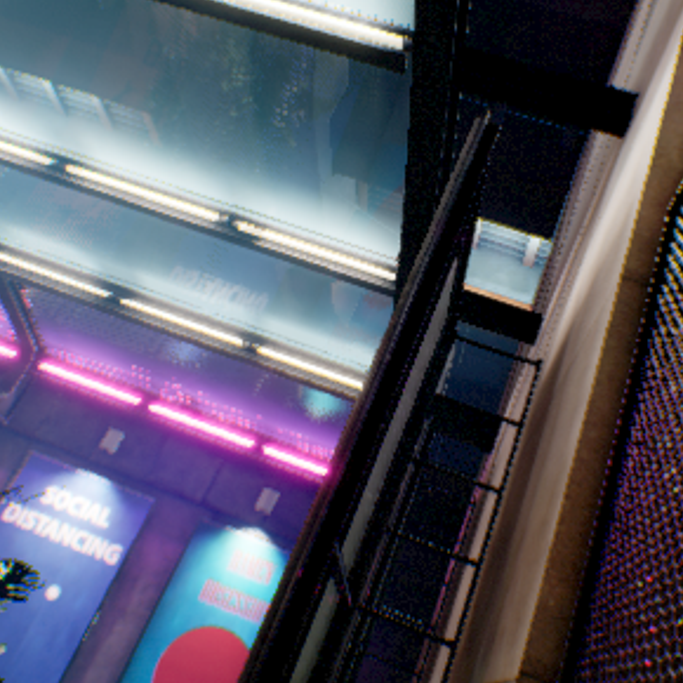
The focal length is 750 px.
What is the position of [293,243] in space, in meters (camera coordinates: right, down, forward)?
(-0.54, -1.19, 8.94)

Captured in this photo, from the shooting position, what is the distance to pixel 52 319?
17256mm

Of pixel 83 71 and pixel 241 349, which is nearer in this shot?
pixel 241 349

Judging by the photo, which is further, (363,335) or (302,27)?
(363,335)

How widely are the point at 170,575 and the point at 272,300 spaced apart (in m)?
11.9

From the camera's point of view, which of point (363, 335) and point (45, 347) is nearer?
point (45, 347)

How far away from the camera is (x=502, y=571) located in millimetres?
3765

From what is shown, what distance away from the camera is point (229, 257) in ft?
80.8

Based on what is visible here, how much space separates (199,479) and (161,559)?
5.01 ft

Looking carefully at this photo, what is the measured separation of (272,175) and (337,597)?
15.7 metres

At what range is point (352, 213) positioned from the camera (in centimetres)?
2285

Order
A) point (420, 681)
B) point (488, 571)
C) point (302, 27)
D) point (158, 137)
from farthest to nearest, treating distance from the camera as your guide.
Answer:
point (158, 137)
point (420, 681)
point (302, 27)
point (488, 571)

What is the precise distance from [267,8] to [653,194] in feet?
12.3

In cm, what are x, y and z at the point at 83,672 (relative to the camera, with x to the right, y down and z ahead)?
(-425, 550, 1369)

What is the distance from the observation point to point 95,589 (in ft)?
46.3

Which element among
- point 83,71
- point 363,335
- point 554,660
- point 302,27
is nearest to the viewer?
point 554,660

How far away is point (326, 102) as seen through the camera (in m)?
17.0

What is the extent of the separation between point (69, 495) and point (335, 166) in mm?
9920

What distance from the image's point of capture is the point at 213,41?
48.4 feet

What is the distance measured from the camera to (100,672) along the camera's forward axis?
538 inches

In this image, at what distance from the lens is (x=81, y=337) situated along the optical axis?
16.4m

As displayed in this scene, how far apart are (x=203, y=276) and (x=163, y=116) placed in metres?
22.2

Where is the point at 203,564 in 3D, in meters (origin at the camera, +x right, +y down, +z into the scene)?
(-2.39, 3.91, 14.18)
